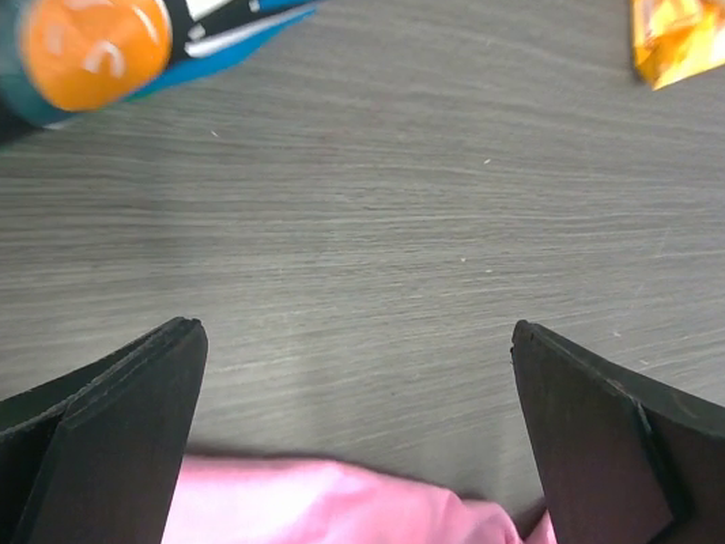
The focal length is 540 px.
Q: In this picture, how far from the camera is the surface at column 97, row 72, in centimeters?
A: 13.9 centimeters.
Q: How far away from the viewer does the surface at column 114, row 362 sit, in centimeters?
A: 10.8 centimeters.
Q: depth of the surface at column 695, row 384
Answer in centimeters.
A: 45.4 centimeters.
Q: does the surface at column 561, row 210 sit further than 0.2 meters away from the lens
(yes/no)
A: Yes.
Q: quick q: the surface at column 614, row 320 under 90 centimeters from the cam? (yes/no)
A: Yes.
